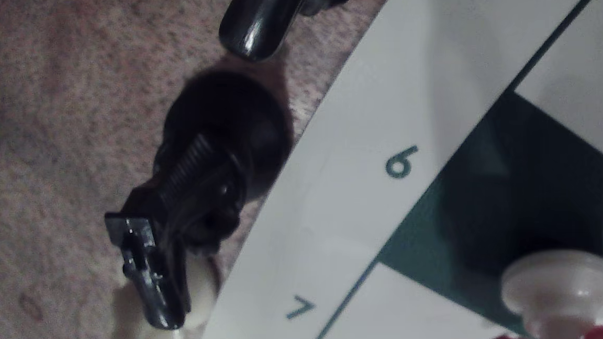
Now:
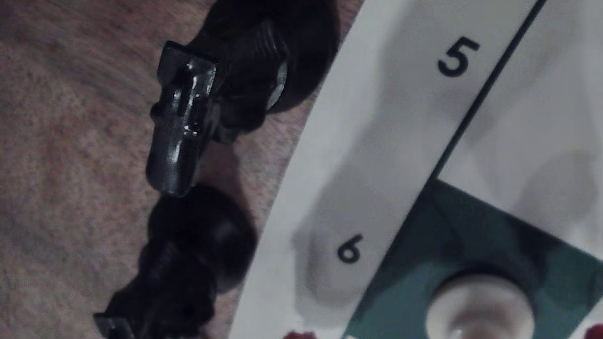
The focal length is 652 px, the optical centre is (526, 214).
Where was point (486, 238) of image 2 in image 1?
[553, 163]
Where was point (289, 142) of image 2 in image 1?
[352, 34]
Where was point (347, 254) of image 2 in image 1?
[397, 168]
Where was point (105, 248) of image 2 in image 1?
[107, 148]
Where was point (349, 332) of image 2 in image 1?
[380, 259]
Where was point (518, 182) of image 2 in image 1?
[598, 107]
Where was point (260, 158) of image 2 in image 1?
[314, 50]
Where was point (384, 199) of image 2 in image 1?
[451, 109]
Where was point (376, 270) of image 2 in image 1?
[426, 188]
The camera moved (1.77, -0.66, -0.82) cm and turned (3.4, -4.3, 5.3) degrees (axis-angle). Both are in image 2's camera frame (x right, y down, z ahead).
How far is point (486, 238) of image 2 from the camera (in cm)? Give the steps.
Same point in image 1: (553, 163)
Lens distortion: small
Without the rotation = (553, 163) rotated by (-3.4, 4.3, -5.3) degrees = (599, 197)
Disparity in x = 599 − 486 = 113 px
Pixels from centre = 599 − 526 = 73 px
Depth = (focal length × move right − pixels from centre × move ahead) / disparity = (652 × 1.77 − 73 × (-0.82)) / 113 = (1154.04 − (-59.86)) / 113 = 1213.9 / 113 = 10.7 cm
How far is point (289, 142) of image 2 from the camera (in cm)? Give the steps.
Same point in image 1: (352, 34)
Lens distortion: too large to triangulate
Estimated depth ≈ 9.6 cm
